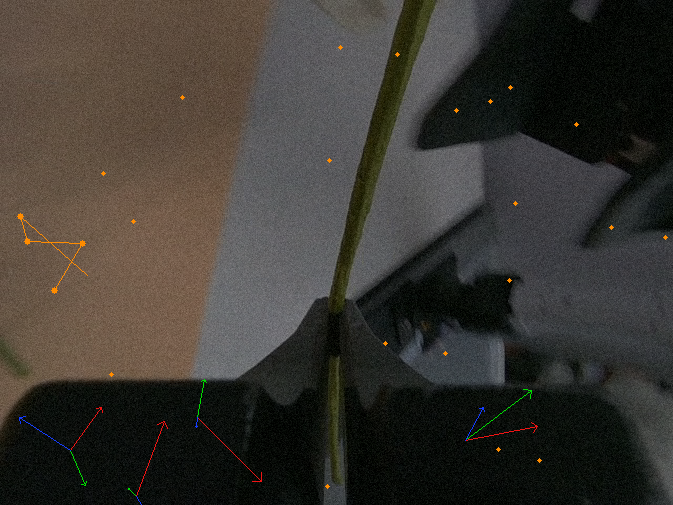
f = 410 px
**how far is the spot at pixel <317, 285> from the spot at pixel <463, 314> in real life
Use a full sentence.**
distance from the spot at pixel <463, 314> to the spot at pixel <317, 285> is roughly 24.4 cm

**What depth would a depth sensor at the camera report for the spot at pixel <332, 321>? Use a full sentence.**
The camera depth at the spot at pixel <332, 321> is 12.3 cm.

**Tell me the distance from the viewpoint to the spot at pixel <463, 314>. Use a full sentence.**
As far as I can tell, the spot at pixel <463, 314> is 58.5 cm from the camera.

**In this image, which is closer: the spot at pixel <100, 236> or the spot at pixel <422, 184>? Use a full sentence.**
Comparing how far the spot at pixel <100, 236> and the spot at pixel <422, 184> are from the camera, the nearer is the spot at pixel <100, 236>.

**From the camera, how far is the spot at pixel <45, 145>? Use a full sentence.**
Measured from the camera, the spot at pixel <45, 145> is 24.7 cm away.

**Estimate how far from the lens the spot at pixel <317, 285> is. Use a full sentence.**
Along the camera's viewing axis, the spot at pixel <317, 285> is 45.6 cm out.

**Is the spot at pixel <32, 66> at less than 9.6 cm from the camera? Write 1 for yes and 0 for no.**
0

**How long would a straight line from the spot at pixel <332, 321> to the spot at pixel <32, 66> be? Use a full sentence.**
The vector from the spot at pixel <332, 321> to the spot at pixel <32, 66> has a length of 24.7 cm.

